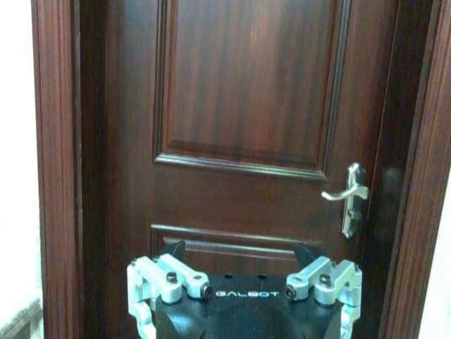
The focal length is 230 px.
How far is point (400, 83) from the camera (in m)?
0.504
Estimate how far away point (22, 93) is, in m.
0.467
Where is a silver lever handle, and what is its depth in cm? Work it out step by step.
Position in the image: (361, 191)
Endpoints: (321, 194), (368, 191)
Size in the image = sqrt((368 - 321)^2 + (194 - 191)^2) = 47 px
Real size: about 11.4 cm
Distance from the camera = focal length * real size / size in the image = 230 * 11.4 / 47 = 55.8 cm
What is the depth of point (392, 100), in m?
0.524
